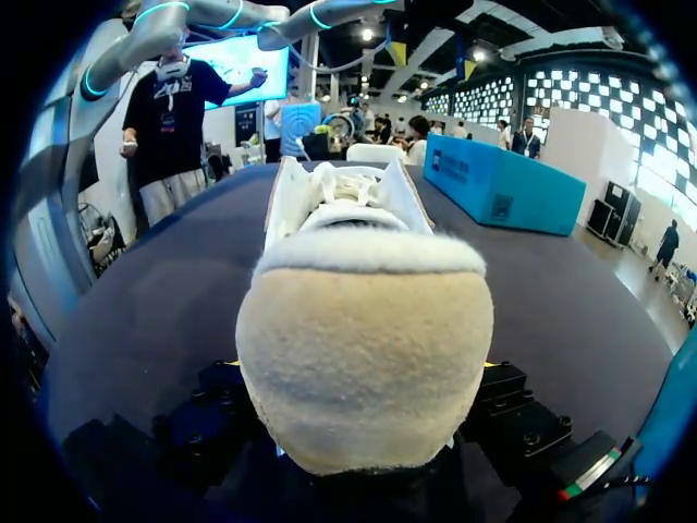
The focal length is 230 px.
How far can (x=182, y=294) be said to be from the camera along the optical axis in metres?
0.180

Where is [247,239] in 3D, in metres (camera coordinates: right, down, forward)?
(-0.154, -0.038, 0.277)

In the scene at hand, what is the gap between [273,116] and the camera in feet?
8.473

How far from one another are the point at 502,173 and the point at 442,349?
1.229 ft

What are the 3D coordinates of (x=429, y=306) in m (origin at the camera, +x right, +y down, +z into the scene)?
(0.014, 0.008, 0.047)

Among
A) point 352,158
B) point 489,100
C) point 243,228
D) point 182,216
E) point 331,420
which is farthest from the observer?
point 489,100

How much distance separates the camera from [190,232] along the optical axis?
0.293 metres

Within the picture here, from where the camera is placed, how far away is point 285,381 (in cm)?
4.8

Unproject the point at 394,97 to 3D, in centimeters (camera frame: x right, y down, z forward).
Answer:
(92.4, -503.9, 537.7)

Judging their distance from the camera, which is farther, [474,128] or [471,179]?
[474,128]

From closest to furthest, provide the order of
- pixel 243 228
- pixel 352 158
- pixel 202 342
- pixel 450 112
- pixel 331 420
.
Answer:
pixel 331 420, pixel 202 342, pixel 243 228, pixel 352 158, pixel 450 112

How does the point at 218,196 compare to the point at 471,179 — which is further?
the point at 218,196

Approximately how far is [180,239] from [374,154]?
4.805 feet

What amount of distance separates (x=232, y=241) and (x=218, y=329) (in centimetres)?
15.6

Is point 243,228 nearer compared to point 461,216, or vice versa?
point 243,228

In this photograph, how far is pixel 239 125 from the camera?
3534 mm

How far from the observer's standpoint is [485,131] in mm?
4301

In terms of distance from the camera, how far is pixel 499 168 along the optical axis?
29.9cm

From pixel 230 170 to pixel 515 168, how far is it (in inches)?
157.68

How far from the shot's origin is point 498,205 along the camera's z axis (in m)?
0.338

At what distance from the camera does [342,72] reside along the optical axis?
486.3 cm

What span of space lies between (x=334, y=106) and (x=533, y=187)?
581.2 cm

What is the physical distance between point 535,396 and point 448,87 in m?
7.719
